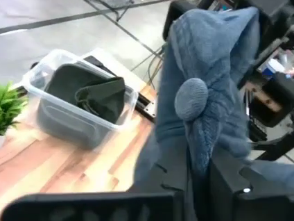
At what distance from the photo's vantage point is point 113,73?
95.7 centimetres

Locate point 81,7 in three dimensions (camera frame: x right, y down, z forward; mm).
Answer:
(-816, -1291, 2925)

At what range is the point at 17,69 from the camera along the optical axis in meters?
1.762

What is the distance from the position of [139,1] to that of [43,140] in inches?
143.77

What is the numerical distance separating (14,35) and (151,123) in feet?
5.558

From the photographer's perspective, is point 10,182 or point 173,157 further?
point 10,182

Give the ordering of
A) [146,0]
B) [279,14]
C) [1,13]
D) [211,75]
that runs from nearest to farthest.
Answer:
[211,75], [279,14], [1,13], [146,0]

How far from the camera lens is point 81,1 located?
305.0 centimetres

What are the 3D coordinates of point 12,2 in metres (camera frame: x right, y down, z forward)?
(-1.276, -1.036, 2.300)

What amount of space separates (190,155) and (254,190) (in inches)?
1.41

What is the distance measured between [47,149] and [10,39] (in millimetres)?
1703

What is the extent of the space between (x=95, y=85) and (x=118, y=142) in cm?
23.1

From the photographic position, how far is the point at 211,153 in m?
0.084

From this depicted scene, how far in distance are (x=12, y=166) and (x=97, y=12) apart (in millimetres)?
2895

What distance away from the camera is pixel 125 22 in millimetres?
3106

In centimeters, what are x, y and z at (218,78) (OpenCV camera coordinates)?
(3.4, -1.5, 10.3)

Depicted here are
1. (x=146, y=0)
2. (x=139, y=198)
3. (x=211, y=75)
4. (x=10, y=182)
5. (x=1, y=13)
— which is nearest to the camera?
(x=139, y=198)

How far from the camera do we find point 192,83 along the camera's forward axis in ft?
0.325

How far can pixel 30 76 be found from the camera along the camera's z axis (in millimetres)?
549

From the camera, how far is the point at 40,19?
2.326 m

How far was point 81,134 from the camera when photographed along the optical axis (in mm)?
630

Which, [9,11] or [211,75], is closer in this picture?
[211,75]
